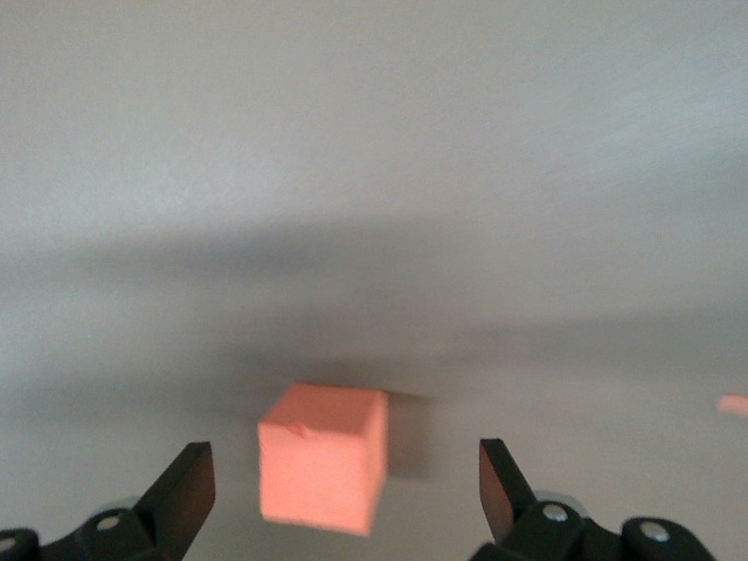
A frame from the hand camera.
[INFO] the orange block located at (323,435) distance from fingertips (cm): 9
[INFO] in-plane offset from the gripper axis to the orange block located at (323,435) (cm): 2 to the left, 3 down
